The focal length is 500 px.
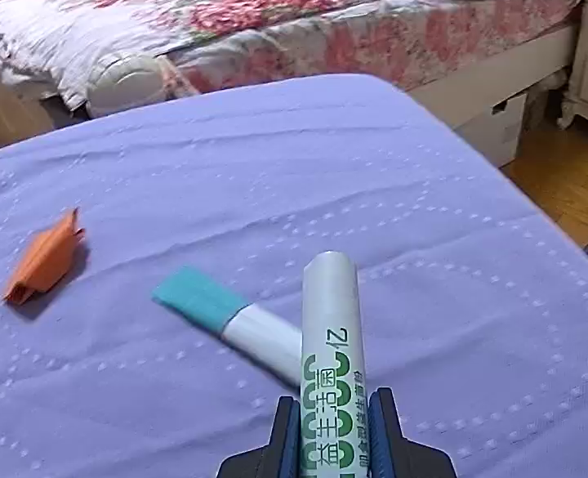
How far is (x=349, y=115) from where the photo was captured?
14.03 inches

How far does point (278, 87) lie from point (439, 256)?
24.0cm

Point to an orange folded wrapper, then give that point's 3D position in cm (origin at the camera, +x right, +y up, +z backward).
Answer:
(44, 265), at (-12.5, -1.1, -22.9)

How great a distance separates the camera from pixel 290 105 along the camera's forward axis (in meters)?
0.378

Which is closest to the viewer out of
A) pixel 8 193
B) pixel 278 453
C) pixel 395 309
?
pixel 278 453

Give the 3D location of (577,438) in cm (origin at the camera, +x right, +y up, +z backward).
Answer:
(10.3, -7.1, -15.1)

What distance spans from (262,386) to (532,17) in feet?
4.525

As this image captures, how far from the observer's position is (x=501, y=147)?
1410 mm

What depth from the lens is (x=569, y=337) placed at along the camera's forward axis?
7.35 inches

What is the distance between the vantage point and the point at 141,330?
0.210m

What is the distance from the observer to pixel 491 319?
0.199 m

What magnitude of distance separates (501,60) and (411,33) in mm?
449

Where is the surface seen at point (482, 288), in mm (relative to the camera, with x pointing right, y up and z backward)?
(84, -22, -214)

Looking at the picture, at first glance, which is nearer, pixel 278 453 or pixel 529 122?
pixel 278 453

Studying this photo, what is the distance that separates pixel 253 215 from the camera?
0.268 m

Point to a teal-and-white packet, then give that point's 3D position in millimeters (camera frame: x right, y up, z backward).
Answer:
[229, 314], at (-27, -31, -204)

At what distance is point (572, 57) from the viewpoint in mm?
1584

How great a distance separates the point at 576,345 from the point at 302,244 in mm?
136

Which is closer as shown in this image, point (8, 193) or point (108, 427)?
point (108, 427)
